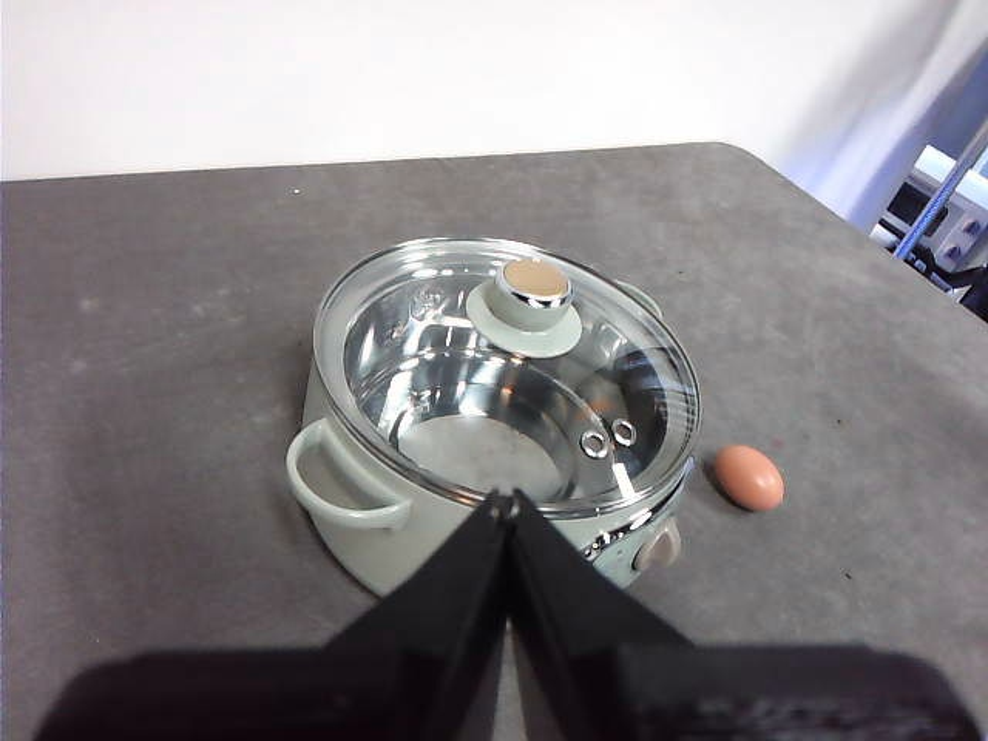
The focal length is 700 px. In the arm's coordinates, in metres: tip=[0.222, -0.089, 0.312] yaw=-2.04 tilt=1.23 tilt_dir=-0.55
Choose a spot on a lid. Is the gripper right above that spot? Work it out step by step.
Lid: at (499, 405)
Where the gripper would land: below the picture
Gap right in the picture ≈ 0.052 m
Gap up in the picture ≈ 0.316 m
Picture right, in the arm's axes = (cos(yaw), sin(yaw)) = (cos(-2.04), sin(-2.04)) = (-0.452, -0.892)
Picture up, in the arm's axes = (-sin(yaw), cos(yaw)) = (0.892, -0.452)
Move = gap right × picture right + gap up × picture up = 0.052 × (-0.452, -0.892) + 0.316 × (0.892, -0.452) = (0.258, -0.189) m
Target = tip + move = (0.222, -0.089) + (0.258, -0.189) = (0.480, -0.278) m
Length of the move = √(0.258² + (-0.189)²) = 0.320 m
Lined up (within 0.02 m)? 0.320 ≥ 0.02, so no
